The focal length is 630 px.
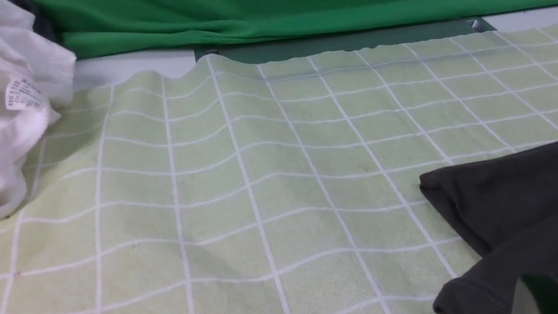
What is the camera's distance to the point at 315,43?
24.45 inches

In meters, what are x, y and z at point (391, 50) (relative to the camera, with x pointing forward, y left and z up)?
(0.600, -0.108, 0.102)

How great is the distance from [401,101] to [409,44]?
0.389 feet

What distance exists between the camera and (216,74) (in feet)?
1.840

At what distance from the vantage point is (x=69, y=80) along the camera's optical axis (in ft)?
1.706

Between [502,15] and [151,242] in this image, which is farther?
[502,15]

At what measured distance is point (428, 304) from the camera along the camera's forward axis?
1.077 feet

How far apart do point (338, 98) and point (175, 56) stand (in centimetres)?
17.6

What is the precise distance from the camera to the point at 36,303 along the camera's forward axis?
348 millimetres

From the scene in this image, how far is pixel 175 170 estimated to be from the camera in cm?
44.8

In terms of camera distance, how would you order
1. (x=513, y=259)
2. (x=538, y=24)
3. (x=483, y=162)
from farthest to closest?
(x=538, y=24), (x=483, y=162), (x=513, y=259)

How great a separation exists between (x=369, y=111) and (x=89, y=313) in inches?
10.55

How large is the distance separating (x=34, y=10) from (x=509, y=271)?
1.501ft

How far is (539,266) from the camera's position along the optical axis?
0.308 metres

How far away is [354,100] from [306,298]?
0.739ft

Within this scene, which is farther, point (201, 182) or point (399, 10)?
point (399, 10)

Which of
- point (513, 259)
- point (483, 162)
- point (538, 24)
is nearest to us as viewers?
point (513, 259)

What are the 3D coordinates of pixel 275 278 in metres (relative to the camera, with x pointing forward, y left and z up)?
(0.353, 0.002, -0.068)

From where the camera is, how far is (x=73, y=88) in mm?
564

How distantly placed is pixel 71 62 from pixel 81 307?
253 millimetres

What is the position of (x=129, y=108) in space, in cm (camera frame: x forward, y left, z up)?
(51.9, 12.0, 3.9)

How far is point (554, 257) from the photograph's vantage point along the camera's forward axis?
1.014ft
